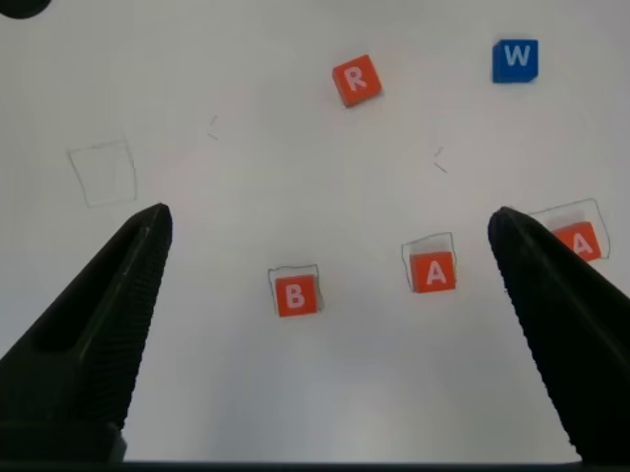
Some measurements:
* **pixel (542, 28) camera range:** 35 centimeters
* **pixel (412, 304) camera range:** 35 centimeters
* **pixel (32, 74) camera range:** 33 centimeters
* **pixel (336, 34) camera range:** 34 centimeters
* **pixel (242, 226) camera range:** 34 centimeters
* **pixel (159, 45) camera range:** 34 centimeters
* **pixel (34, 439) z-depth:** 6 centimeters
